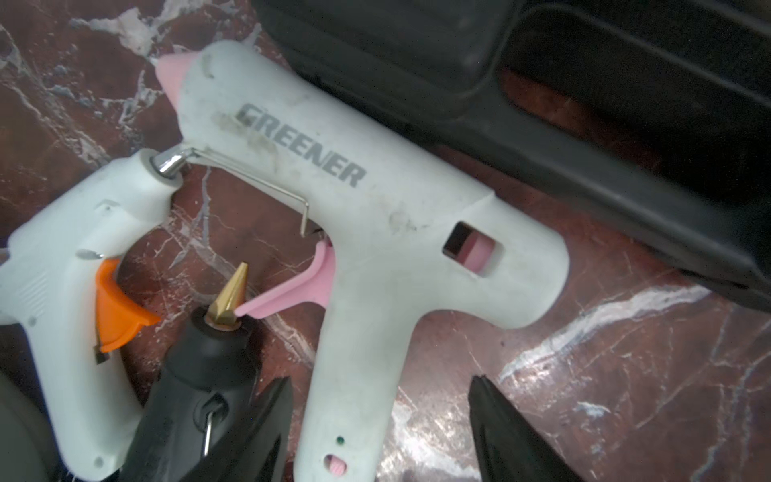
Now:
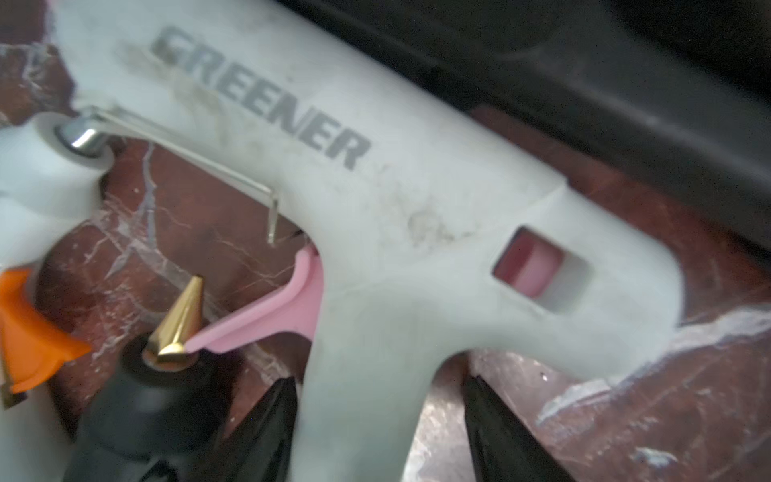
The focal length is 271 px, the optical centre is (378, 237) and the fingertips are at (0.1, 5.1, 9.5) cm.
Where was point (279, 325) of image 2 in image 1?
[303, 297]
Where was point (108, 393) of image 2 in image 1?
[182, 342]
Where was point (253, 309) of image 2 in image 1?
[285, 284]
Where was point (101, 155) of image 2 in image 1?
[175, 177]
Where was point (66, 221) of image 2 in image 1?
[150, 224]
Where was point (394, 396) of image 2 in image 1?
[383, 342]
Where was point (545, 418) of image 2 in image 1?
[504, 377]
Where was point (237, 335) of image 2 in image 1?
[272, 304]
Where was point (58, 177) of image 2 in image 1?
[150, 192]
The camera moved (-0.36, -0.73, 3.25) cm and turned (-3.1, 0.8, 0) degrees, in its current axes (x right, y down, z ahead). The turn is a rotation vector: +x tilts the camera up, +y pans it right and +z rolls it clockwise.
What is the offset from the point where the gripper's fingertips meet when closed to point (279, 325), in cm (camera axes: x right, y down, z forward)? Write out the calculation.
Same point in image 1: (303, 297)
Lens distortion: small
Without the rotation = (303, 297) rotated by (3.1, -0.8, 0) degrees = (300, 282)
Parallax in y = 282 − 325 = -43 px
Pixels from centre = 282 − 237 = 45 px
Depth = (focal length × move down − pixels from centre × move ahead) ÷ parallax = (271 × (-0.73) − 45 × 3.25) ÷ (-43) = (-197.83 − 146.25) ÷ (-43) = -344.08 ÷ (-43) = 8.0 cm
Right of the camera ≈ -2.9 cm
Down from the camera ≈ 2.4 cm
From the fingertips = (right, down, depth) − fingertips = (-2.9, 2.4, 8.0) − (0.1, 5.1, 9.5) = (-3.0, -2.7, -1.5) cm
If I closed now, would that point be between the fingertips? no
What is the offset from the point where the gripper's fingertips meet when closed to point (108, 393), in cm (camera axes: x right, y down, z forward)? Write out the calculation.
Same point in image 1: (182, 342)
Lens distortion: small
Without the rotation = (182, 342) rotated by (3.1, -0.8, 0) degrees = (180, 326)
Parallax in x = 180 − 108 = 72 px
Pixels from centre = 180 − 378 = -198 px
Depth = (focal length × move right − pixels from centre × move ahead) ÷ parallax = (271 × (-0.36) − (-198) × 3.25) ÷ 72 = (-97.56 − (-643.5)) ÷ 72 = 545.94 ÷ 72 = 7.6 cm
Right of the camera ≈ -7.6 cm
Down from the camera ≈ 4.1 cm
From the fingertips = (right, down, depth) − fingertips = (-7.6, 4.1, 7.6) − (0.1, 5.1, 9.5) = (-7.7, -1.0, -1.9) cm
If I closed now, would that point be between the fingertips? no
